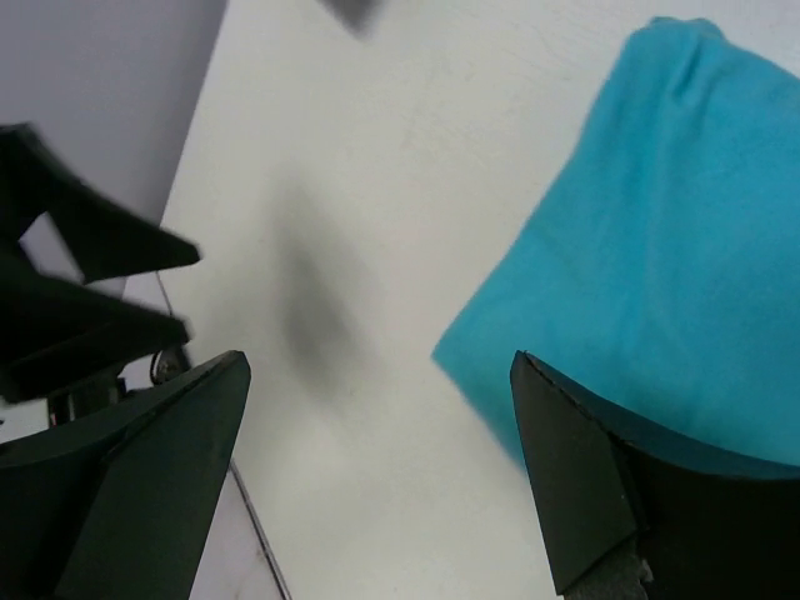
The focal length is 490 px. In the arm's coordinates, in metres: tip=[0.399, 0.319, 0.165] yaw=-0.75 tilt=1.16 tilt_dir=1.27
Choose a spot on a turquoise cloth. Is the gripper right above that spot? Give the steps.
Turquoise cloth: pixel (648, 280)
Spot straight below the gripper: (563, 358)
Offset right in the picture ≈ 0.039 m
Offset up in the picture ≈ 0.034 m
Picture right, in the arm's axes = (cos(yaw), sin(yaw)) = (cos(-0.75), sin(-0.75)) = (0.732, -0.682)
Picture up, in the arm's axes = (-sin(yaw), cos(yaw)) = (0.682, 0.732)
Move = offset right × picture right + offset up × picture up = 0.039 × (0.732, -0.682) + 0.034 × (0.682, 0.732) = (0.052, -0.002) m
New position = tip + move = (0.399, 0.319) + (0.052, -0.002) = (0.451, 0.317) m
Length of the move = √(0.052² + (-0.002)²) = 0.052 m
Lined up (within 0.02 m)? 0.052 ≥ 0.02, so no
